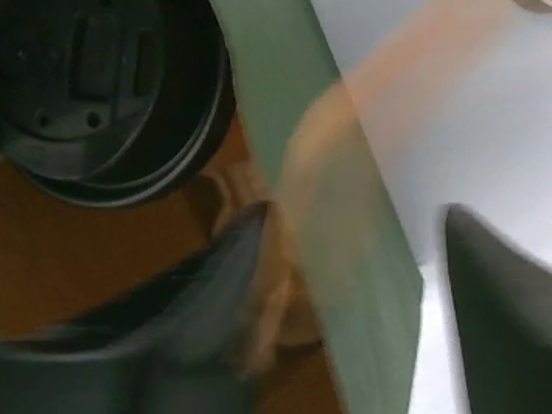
Looking through the camera, the spot at (104, 173) is about 17.8 centimeters away.
Measured from the camera, the spot at (156, 58) is 16.5 centimeters away.
The spot at (240, 290) lies at a distance from the spot at (104, 173) of about 8.4 centimeters.
